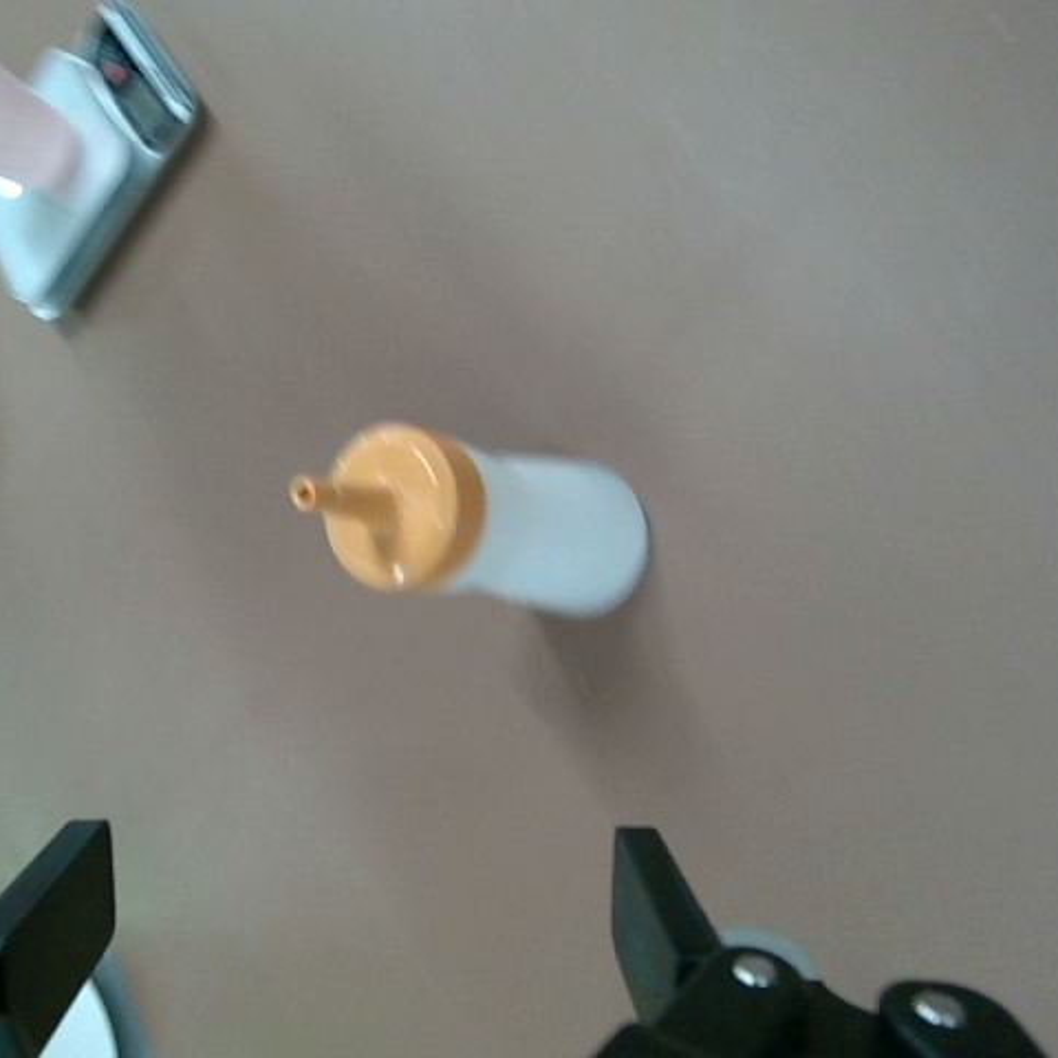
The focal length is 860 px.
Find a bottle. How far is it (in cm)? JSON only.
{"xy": [428, 512], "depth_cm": 26.5}
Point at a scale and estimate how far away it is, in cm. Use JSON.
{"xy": [128, 100], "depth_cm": 59.9}
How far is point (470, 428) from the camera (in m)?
0.45
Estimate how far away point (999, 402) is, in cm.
32.0
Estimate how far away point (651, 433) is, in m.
0.40
